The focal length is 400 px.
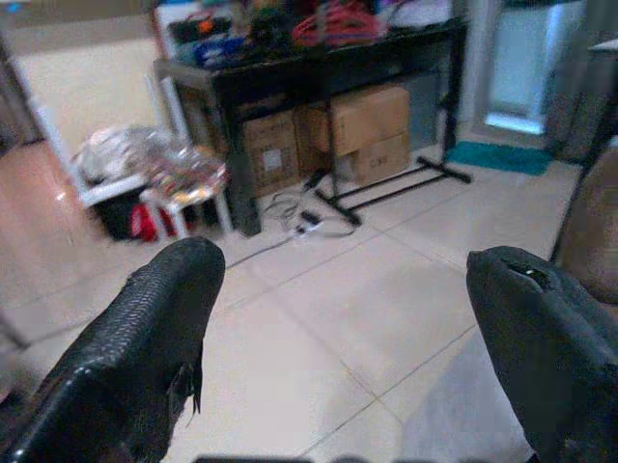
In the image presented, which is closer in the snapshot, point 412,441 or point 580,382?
point 580,382

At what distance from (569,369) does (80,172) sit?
1.93 meters

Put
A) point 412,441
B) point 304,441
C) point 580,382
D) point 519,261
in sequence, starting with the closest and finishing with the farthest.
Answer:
1. point 580,382
2. point 519,261
3. point 412,441
4. point 304,441

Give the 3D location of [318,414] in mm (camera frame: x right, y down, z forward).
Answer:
(8, 473, 1004)

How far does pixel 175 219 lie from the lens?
5.053 ft

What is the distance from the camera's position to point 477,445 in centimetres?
61.6

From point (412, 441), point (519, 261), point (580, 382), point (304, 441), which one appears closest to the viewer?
point (580, 382)

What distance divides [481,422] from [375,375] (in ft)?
1.61

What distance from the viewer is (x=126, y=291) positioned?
0.263 ft

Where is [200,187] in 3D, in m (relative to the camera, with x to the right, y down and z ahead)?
(-0.442, -0.161, 1.521)

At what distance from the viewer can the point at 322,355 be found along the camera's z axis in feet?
3.78

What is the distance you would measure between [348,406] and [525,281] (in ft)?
3.40

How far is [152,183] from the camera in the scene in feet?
4.98

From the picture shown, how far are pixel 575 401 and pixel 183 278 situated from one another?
2.83 inches

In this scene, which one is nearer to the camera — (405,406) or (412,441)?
(412,441)

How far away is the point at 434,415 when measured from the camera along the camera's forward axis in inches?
28.36

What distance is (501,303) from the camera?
3.29 inches

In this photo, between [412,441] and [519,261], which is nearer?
[519,261]

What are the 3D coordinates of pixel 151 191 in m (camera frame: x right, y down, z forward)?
(-0.664, -0.153, 1.592)

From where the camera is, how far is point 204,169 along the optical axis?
1.52m

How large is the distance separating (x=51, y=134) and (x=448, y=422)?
1652 millimetres

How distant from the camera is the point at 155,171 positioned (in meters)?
1.50
